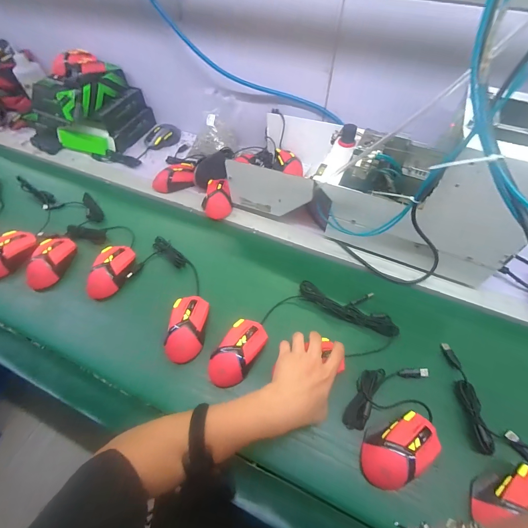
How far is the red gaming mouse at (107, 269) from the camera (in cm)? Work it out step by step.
Edge pixels: (129, 246), (90, 298)
True span ≈ 13.2 cm
Span in the image = √((129 − 90)² + (298 − 246)²) = 65 px
Focal length ≈ 290 px
Distance = focal length × true span / span in the image = 290 × 13.2 / 65 = 58.9 cm
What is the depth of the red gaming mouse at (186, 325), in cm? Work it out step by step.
Edge pixels: (194, 295), (179, 364)
True span ≈ 12.7 cm
Span in the image = √((194 − 179)² + (364 − 295)²) = 71 px
Distance = focal length × true span / span in the image = 290 × 12.7 / 71 = 51.9 cm
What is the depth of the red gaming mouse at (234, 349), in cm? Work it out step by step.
Edge pixels: (256, 321), (216, 386)
True span ≈ 13.1 cm
Span in the image = √((256 − 216)² + (386 − 321)²) = 76 px
Distance = focal length × true span / span in the image = 290 × 13.1 / 76 = 50.0 cm
